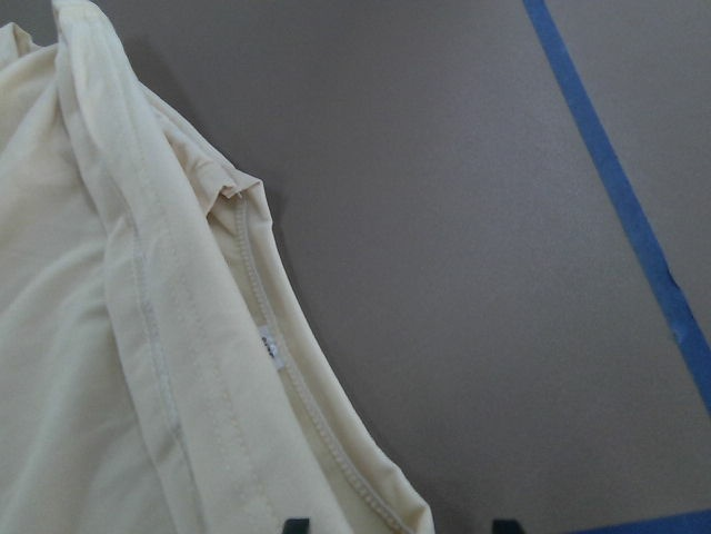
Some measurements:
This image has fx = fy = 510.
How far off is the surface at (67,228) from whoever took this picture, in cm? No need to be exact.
The surface at (67,228) sits about 25 cm away.
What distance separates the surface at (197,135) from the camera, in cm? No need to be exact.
The camera is 26 cm from the surface at (197,135).
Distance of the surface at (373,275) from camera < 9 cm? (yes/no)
no
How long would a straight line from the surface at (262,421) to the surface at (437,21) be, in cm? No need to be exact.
The distance is about 22 cm.
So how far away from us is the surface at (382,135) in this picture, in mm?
Somewhere near 244 mm.
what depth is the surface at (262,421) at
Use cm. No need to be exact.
The surface at (262,421) sits about 17 cm away.
